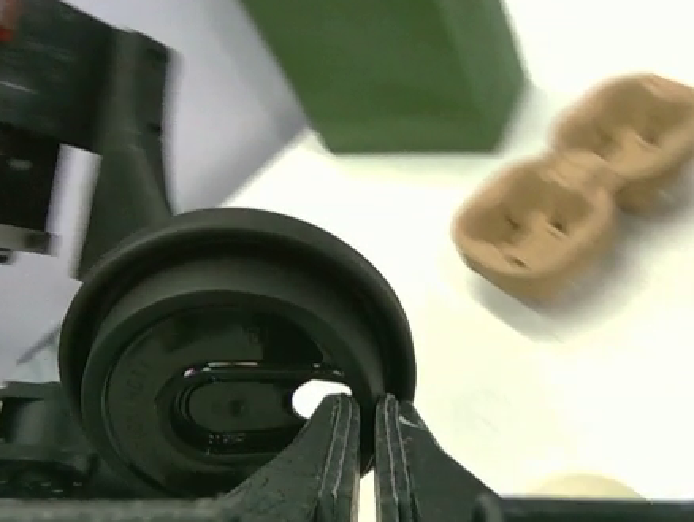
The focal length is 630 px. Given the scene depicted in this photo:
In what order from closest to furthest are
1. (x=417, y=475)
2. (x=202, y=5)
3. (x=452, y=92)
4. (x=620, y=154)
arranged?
(x=417, y=475), (x=620, y=154), (x=452, y=92), (x=202, y=5)

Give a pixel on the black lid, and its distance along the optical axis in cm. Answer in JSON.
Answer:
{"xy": [240, 357], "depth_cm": 14.0}

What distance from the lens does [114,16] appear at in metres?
0.659

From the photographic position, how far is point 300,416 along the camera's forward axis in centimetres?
14.7

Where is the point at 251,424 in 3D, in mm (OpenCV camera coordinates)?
(-23, 39, 148)

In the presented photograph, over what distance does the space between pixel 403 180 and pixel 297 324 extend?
53.7 centimetres

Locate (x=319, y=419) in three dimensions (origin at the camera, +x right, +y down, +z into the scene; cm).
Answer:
(-0.5, 3.1, 12.1)

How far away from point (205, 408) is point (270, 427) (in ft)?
0.052

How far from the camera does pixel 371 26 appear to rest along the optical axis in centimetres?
55.5

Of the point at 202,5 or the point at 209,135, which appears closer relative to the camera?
the point at 202,5

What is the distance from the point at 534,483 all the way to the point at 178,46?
58.0 centimetres

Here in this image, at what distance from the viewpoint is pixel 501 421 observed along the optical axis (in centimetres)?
44.2

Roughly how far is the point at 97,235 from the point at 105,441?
109 mm

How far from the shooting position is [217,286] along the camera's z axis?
132 millimetres

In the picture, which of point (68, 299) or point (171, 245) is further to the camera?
point (68, 299)

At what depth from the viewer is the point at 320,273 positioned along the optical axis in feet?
0.470

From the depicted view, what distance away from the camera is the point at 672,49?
0.604 metres

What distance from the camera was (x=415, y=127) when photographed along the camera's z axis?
64.1 centimetres
